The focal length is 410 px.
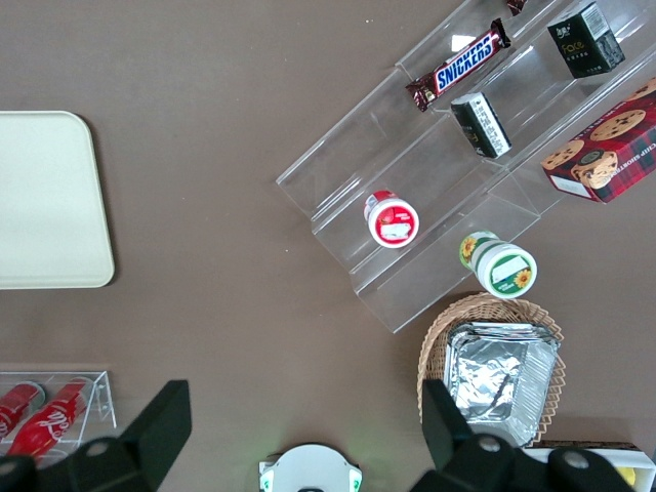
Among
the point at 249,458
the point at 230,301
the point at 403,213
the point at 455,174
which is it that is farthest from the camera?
the point at 249,458

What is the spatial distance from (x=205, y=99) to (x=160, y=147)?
0.305ft

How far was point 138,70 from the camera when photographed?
0.544m

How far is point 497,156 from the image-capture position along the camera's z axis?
0.462 meters

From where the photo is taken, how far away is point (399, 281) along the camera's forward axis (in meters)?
0.585

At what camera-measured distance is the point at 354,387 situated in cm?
70.4

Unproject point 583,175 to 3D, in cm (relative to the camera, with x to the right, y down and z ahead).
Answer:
(25.3, -6.8, 41.6)

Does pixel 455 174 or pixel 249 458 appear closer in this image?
pixel 455 174

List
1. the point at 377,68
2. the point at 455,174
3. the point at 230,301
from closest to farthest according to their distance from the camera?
the point at 377,68, the point at 455,174, the point at 230,301

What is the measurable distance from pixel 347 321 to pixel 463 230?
0.782 feet

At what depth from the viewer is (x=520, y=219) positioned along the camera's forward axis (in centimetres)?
51.4

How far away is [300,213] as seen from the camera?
61.1cm

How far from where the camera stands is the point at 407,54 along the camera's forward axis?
541 millimetres

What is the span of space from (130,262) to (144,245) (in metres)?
0.037

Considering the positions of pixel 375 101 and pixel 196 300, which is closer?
pixel 375 101

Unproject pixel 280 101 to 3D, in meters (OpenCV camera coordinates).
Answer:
(-0.074, -0.194, 0.560)

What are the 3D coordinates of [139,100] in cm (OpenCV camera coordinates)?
(-26.4, -19.3, 55.5)

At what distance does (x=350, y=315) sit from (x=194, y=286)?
25.2 centimetres

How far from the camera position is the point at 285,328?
0.667 m

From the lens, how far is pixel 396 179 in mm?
594

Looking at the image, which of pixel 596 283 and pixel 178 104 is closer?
pixel 178 104

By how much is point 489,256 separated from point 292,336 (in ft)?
1.263

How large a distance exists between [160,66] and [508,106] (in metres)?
0.477
